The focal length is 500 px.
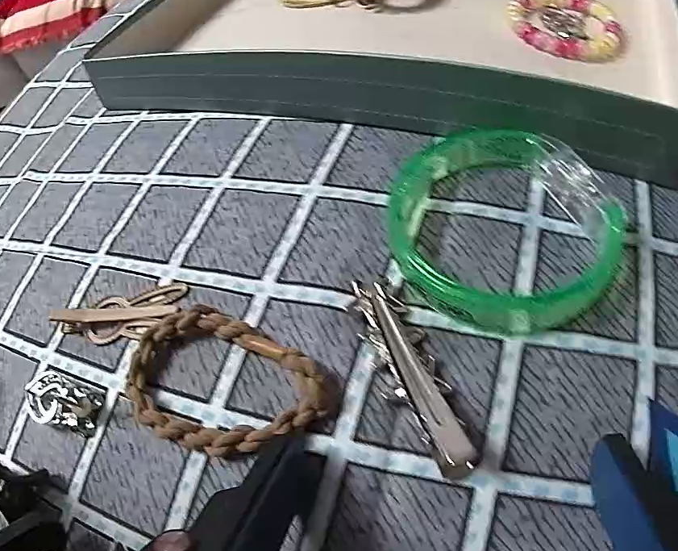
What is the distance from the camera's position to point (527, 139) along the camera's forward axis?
0.158 metres

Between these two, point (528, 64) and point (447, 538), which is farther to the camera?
point (528, 64)

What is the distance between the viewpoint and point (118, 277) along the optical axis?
0.571 feet

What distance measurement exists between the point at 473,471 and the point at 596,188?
0.095 meters

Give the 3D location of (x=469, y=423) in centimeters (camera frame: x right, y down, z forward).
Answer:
(3.3, 3.8, 12.0)

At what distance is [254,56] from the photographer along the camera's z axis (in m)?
0.183

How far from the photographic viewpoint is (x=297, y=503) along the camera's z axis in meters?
0.107

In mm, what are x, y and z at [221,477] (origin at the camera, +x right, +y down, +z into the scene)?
(-34, 53, 125)

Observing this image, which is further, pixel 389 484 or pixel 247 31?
pixel 247 31

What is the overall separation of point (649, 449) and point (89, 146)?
10.82 inches

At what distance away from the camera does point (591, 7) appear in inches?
8.75

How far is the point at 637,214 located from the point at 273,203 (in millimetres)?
129

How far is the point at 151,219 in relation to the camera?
188 millimetres

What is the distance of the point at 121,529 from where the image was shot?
12.1 cm

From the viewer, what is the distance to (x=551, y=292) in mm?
123

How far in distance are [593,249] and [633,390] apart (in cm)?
4.9

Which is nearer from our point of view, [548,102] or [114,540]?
[114,540]

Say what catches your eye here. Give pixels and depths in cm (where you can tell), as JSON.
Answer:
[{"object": "braided tan bracelet", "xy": [226, 380]}, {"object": "silver hair clip", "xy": [419, 372], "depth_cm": 12.4}, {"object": "green bangle", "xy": [508, 227]}]
